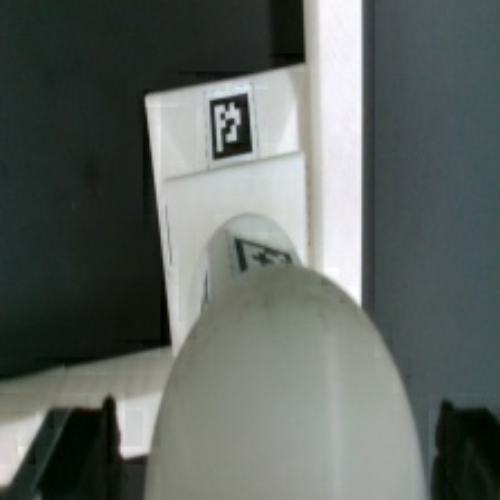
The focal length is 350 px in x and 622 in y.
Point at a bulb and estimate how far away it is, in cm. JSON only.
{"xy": [280, 380], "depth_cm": 6.3}
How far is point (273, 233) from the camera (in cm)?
12.6
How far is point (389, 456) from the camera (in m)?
0.067
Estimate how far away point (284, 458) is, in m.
0.061
